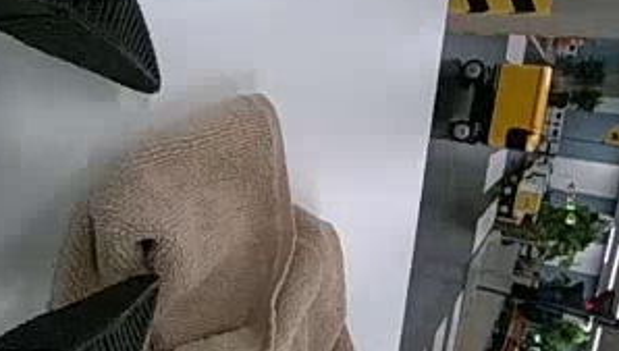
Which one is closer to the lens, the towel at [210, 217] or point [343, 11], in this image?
The towel at [210, 217]
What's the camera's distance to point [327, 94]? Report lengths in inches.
13.3 in
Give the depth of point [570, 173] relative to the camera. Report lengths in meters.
11.461 m
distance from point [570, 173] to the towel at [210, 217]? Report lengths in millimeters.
13182 mm
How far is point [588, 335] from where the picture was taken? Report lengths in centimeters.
980.4 cm
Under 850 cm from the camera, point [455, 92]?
Yes
